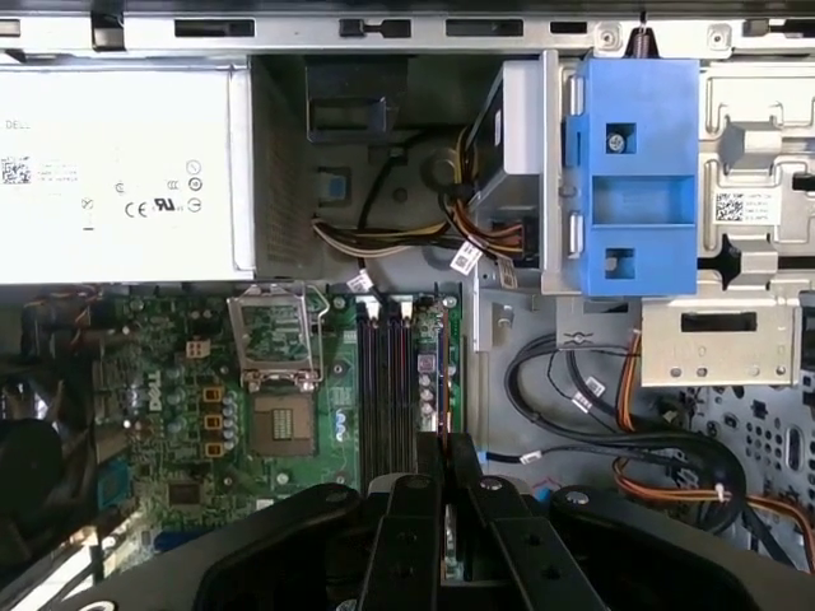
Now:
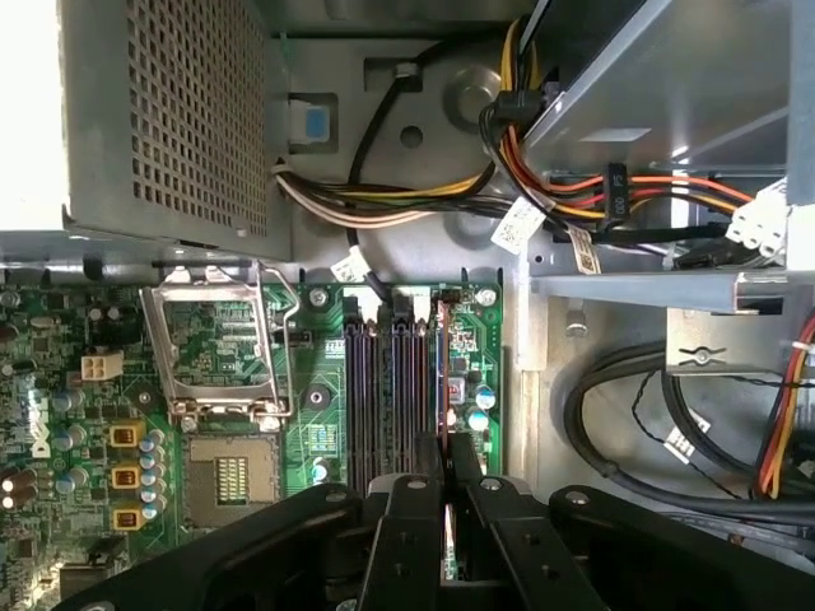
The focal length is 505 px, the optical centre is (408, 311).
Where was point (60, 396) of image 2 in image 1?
[171, 368]
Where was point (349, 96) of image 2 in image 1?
[358, 169]
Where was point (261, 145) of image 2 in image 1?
[306, 210]
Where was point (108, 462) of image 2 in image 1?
[200, 413]
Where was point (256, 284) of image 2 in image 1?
[302, 295]
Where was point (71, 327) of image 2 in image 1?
[176, 323]
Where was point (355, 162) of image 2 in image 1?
[363, 213]
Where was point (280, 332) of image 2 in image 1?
[315, 326]
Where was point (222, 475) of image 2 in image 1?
[275, 421]
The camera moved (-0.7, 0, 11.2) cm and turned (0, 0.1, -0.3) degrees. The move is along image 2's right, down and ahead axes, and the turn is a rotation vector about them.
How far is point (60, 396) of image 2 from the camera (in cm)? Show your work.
In image 1: (171, 368)
Lens distortion: small
Corrected for the turn = (171, 368) rotated by (0, -0.1, 0.3) degrees = (170, 367)
Shift in x = 170 − 60 = 110 px
Pixels from centre = 170 − 408 = -238 px
Depth = (focal length × move right − pixels from centre × move ahead) / shift = (505 × (-0.7) − (-238) × 11.2) / 110 = (-353.5 − (-2665.6)) / 110 = 2312.1 / 110 = 21.0 cm
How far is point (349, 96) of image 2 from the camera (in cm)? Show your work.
In image 1: (358, 169)
Lens distortion: small
Corrected for the turn = (358, 169) rotated by (0, -0.1, 0.3) degrees = (358, 169)
Shift in y = 169 − 96 = 73 px
Pixels from centre = 169 − 311 = -142 px
Depth = (focal length × move down − pixels from centre × move ahead) / shift = (505 × 0 − (-142) × 11.2) / 73 = (0 − (-1590.4)) / 73 = 1590.4 / 73 = 21.8 cm
